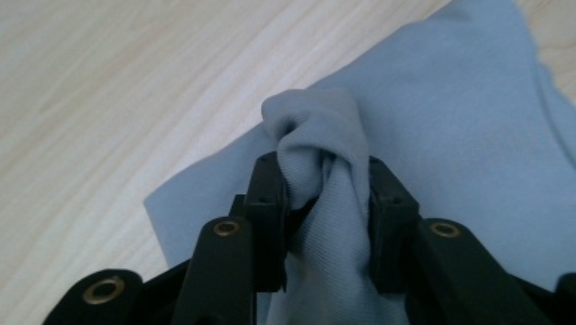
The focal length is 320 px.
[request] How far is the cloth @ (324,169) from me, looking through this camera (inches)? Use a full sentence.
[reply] The estimated depth of the cloth @ (324,169) from the camera is 3.7 in.
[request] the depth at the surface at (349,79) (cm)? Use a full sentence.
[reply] In this image, the depth of the surface at (349,79) is roughly 14.8 cm.
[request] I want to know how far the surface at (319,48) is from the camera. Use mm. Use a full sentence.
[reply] The estimated depth of the surface at (319,48) from the camera is 174 mm.
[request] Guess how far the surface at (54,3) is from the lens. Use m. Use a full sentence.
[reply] The z-distance from the camera to the surface at (54,3) is 0.215 m.
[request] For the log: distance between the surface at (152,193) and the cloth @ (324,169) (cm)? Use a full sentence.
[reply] Taking depth into account, the surface at (152,193) and the cloth @ (324,169) are 10.9 cm apart.
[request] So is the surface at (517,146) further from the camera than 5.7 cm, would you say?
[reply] yes
